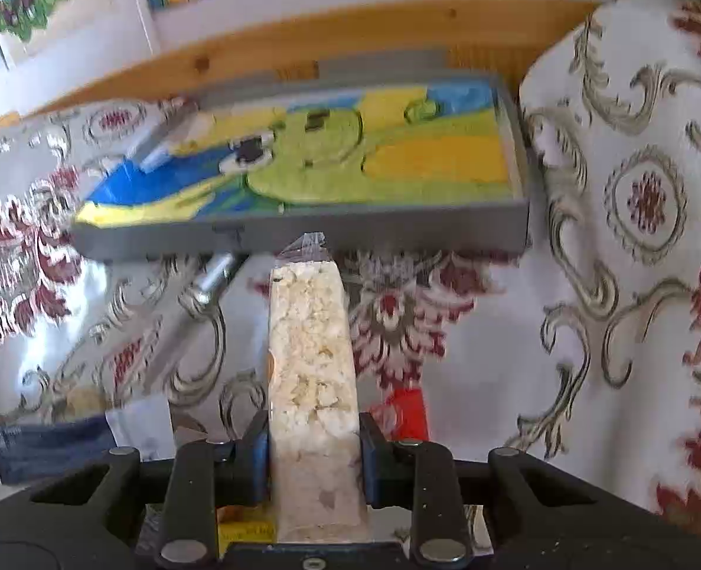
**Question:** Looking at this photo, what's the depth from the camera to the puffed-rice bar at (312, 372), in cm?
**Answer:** 12.8 cm

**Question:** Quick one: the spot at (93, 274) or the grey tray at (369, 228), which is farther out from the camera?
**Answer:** the spot at (93, 274)

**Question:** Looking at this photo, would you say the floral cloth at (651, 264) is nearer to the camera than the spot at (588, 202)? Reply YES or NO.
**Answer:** YES

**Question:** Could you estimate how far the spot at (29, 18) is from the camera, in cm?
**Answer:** 45.6 cm

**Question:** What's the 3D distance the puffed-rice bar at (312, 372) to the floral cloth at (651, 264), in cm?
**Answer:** 20.0 cm

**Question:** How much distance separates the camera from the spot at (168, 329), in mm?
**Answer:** 264 mm

